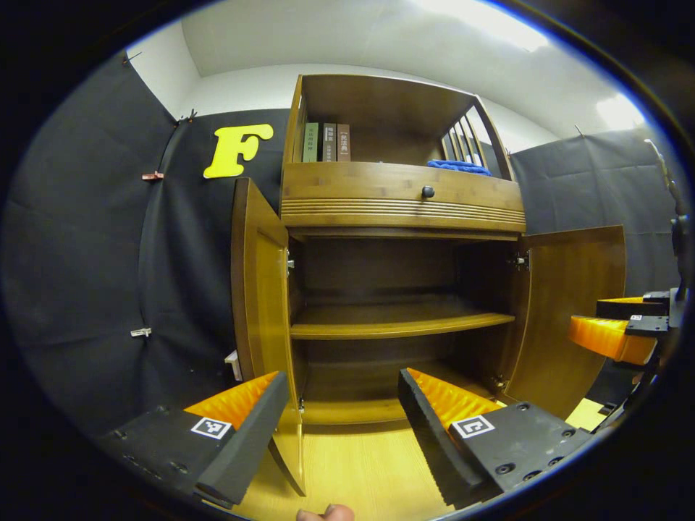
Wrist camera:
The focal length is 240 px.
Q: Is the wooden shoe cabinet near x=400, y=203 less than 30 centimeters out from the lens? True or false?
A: false
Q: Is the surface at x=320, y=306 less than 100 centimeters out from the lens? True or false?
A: true
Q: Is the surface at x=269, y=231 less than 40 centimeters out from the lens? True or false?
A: true
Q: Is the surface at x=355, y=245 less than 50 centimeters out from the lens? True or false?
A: false
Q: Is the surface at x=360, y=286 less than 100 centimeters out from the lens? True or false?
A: true
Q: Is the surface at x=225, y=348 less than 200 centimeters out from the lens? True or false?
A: true
